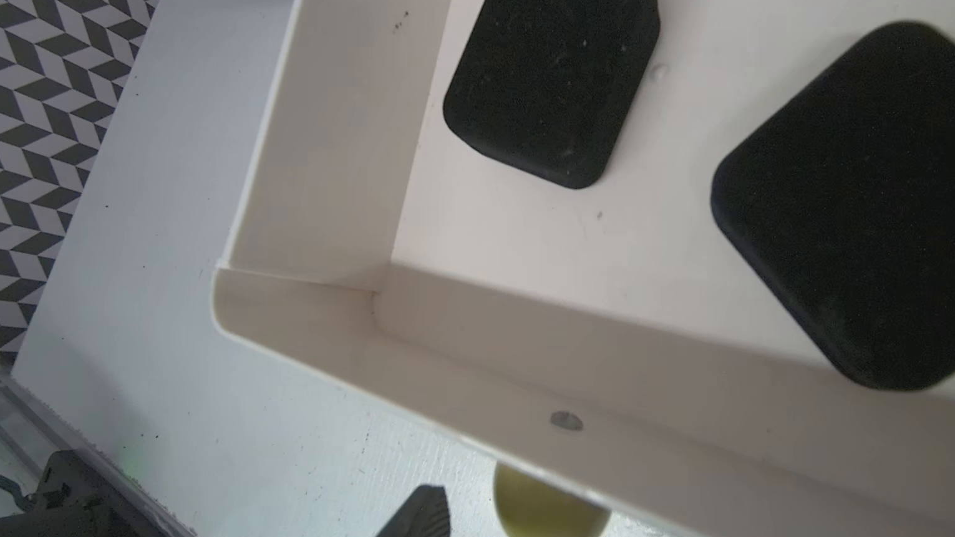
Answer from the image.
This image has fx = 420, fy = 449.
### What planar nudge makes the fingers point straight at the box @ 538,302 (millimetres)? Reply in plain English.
Aiming the tool tip at the box @ 538,302 without moving forward requires 4mm left and 14mm up.

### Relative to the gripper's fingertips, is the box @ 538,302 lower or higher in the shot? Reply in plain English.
The box @ 538,302 is higher in the shot.

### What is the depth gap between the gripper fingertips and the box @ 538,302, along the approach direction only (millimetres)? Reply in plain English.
The axial distance from the jaws to the box @ 538,302 is 54mm.

